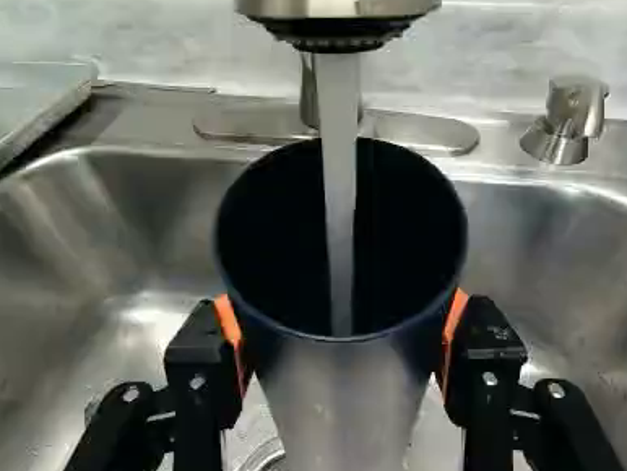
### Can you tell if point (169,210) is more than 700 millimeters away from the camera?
No.

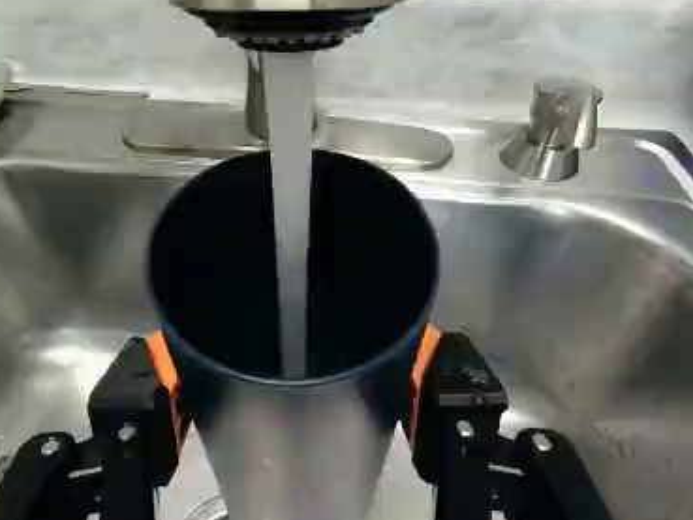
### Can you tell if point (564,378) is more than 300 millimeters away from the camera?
Yes.

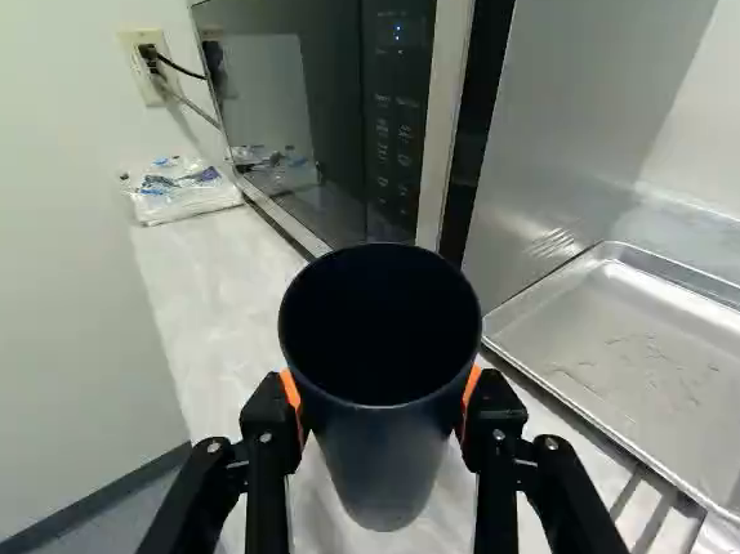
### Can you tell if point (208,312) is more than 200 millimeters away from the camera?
Yes.

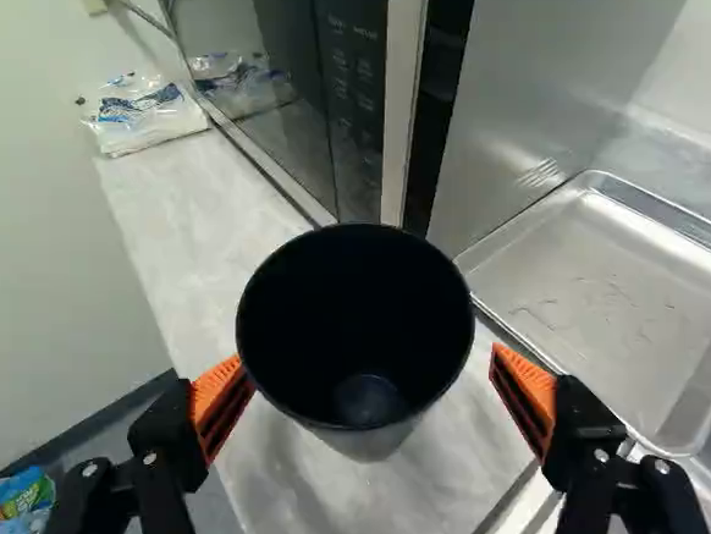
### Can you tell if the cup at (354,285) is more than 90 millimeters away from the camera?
Yes.

